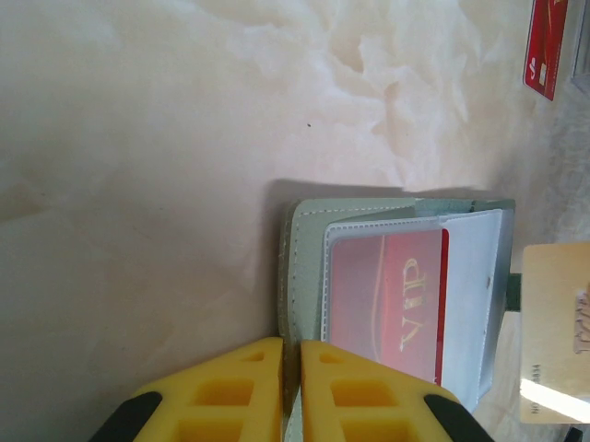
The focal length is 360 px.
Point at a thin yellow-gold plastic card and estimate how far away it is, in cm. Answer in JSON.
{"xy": [553, 313], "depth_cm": 15.9}
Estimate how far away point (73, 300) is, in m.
0.062
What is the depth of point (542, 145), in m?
0.219
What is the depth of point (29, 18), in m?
0.054
